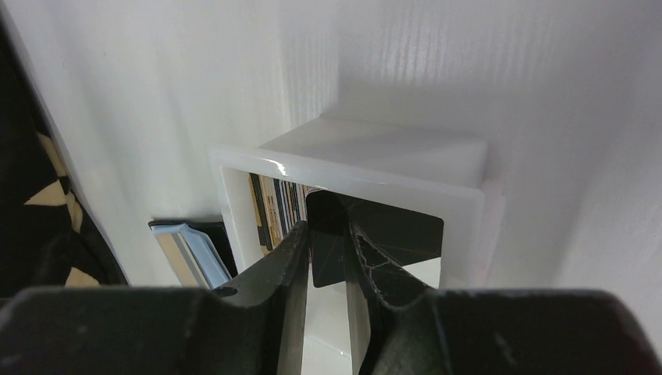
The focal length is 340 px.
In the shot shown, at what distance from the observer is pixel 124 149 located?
1.210 ft

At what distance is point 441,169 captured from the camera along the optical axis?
0.448ft

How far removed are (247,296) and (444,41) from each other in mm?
141

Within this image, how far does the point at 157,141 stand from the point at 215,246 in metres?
0.12

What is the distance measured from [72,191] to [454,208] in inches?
23.46

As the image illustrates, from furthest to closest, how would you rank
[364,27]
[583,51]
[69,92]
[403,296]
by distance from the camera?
1. [69,92]
2. [364,27]
3. [583,51]
4. [403,296]

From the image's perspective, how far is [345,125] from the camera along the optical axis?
192 mm

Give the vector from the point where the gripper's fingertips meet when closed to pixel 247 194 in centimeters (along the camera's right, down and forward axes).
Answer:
(-3.9, -1.4, 1.8)

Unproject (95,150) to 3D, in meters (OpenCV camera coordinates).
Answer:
(-0.287, -0.047, 0.412)

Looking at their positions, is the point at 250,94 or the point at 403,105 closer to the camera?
the point at 403,105

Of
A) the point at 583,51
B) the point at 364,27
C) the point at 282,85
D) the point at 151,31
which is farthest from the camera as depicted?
the point at 151,31

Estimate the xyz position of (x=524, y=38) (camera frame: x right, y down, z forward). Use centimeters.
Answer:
(8.1, -6.2, 13.8)

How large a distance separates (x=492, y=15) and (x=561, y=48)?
0.03 metres

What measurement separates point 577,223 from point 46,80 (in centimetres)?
53.2

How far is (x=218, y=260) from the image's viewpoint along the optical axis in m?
0.32

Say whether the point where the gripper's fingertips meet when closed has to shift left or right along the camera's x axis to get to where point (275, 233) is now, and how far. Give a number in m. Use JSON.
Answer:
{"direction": "left", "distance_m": 0.026}

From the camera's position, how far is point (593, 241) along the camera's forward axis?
0.516 feet

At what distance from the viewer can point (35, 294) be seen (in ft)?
0.11

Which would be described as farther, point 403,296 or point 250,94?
point 250,94

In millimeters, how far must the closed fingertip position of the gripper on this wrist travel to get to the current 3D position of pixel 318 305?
177

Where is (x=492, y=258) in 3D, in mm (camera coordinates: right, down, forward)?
(92, 39, 189)

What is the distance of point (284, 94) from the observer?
21.7 cm

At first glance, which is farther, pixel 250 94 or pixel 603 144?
pixel 250 94

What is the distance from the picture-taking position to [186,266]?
386 mm

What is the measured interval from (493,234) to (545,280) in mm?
36

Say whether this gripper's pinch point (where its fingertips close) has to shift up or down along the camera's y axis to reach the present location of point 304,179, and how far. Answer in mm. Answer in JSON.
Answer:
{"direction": "up", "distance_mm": 20}

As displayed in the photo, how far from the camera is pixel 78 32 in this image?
0.32 meters
